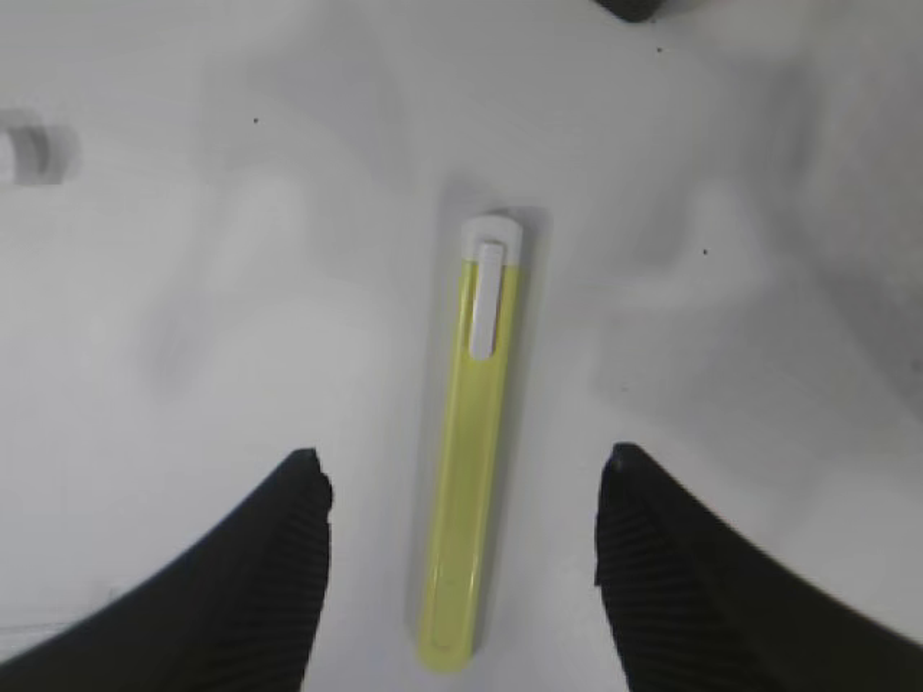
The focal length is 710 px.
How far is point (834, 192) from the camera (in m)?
0.183
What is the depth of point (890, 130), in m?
0.181
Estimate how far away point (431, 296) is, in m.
0.191
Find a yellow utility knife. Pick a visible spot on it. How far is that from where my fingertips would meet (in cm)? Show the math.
Where the fingertips would meet: at (457, 467), depth ≈ 12.1 cm
Yellow utility knife: at (475, 462), depth ≈ 18.6 cm
Forward = object depth - fingertip depth = 18.6 - 12.1 = 6.5 cm
Right of the fingertips ≈ 0.4 cm
Down from the fingertips ≈ 1.2 cm
Straight-line distance = sqrt(forward^2 + right^2 + down^2) = sqrt(6.5^2 + 0.4^2 + 1.2^2) = 6.6 cm
